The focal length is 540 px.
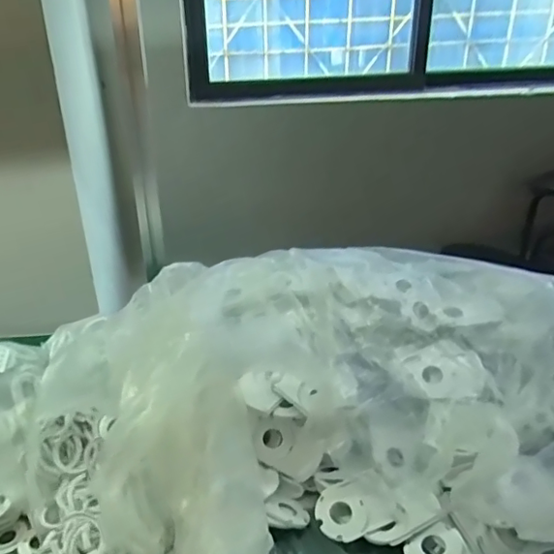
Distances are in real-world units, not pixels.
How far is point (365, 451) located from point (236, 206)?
5.582 feet

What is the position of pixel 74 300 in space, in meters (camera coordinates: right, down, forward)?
(-0.497, 0.060, 1.290)

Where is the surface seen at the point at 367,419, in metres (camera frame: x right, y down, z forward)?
(0.109, 0.173, 0.642)

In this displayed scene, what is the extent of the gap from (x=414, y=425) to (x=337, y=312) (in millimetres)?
163

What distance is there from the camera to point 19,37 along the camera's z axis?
1136 millimetres

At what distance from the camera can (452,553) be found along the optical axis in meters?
0.515

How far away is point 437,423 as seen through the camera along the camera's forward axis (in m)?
0.586

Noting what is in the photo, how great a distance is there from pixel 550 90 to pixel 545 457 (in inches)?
64.84

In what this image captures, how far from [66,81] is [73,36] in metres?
0.115

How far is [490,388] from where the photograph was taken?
604 millimetres

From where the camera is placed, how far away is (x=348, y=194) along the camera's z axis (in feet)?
6.881

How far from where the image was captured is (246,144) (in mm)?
2119

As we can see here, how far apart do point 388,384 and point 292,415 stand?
130mm

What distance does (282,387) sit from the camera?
616mm

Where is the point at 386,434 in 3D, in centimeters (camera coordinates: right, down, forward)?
(13.0, 18.8, 63.1)

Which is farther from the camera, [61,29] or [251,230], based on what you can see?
[251,230]

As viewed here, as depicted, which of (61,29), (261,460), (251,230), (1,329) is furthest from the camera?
(251,230)

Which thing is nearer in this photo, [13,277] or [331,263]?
[331,263]

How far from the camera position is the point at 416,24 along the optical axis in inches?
72.13

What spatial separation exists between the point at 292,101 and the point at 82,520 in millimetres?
1677

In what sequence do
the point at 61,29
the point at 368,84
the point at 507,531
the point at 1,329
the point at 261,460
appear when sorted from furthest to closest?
the point at 368,84
the point at 61,29
the point at 1,329
the point at 261,460
the point at 507,531

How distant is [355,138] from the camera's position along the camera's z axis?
2.037 m

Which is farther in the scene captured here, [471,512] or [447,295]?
[447,295]
